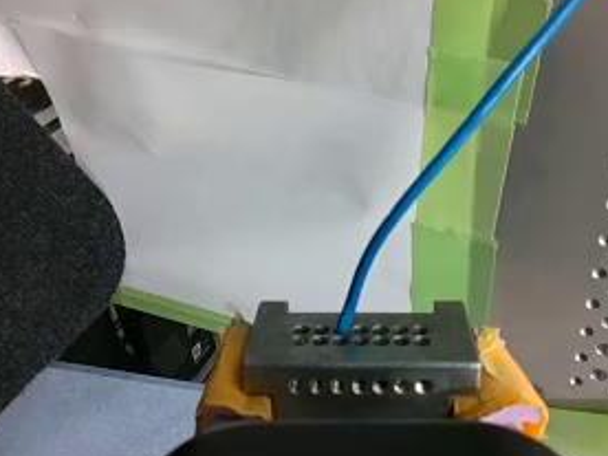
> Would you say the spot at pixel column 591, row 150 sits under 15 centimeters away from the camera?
No
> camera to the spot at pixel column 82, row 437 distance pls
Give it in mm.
Roughly 497 millimeters
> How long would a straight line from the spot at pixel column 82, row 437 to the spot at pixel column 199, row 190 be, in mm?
Roughly 224 millimeters
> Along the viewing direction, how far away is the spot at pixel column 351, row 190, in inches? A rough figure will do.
Roughly 13 inches
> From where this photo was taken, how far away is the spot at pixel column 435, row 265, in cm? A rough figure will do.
Roughly 35 centimeters
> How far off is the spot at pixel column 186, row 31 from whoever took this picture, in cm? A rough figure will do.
Roughly 34 centimeters
